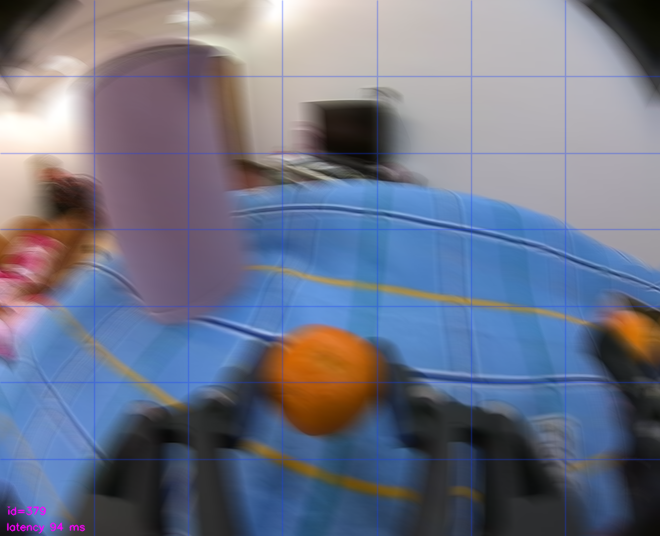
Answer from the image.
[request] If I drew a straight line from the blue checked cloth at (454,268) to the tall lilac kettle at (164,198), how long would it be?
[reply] 252 mm
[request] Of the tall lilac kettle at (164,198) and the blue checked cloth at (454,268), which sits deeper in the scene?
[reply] The blue checked cloth
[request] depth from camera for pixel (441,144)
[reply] 1192 mm
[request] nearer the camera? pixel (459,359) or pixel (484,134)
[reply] Pixel (459,359)
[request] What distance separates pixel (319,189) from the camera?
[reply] 282 mm
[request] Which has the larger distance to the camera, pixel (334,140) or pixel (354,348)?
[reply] Pixel (334,140)
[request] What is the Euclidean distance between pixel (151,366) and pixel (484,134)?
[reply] 1502 mm
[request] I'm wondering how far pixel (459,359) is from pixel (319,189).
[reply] 231 mm
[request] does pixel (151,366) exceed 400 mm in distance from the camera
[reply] No
